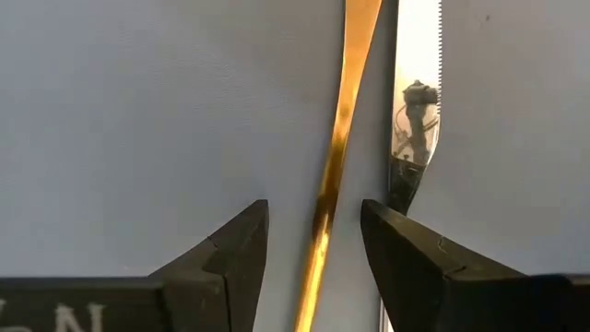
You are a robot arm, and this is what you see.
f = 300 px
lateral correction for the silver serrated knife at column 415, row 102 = right 30 mm
